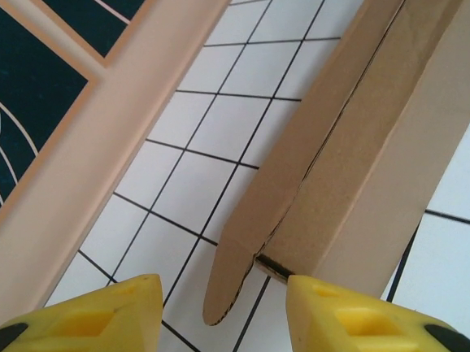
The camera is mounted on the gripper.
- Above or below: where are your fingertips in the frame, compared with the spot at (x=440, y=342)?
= Above.
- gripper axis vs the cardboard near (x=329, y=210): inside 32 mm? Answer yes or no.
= No.
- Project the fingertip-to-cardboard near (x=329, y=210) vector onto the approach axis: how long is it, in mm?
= 52
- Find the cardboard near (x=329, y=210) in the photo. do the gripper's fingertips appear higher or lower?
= Lower.
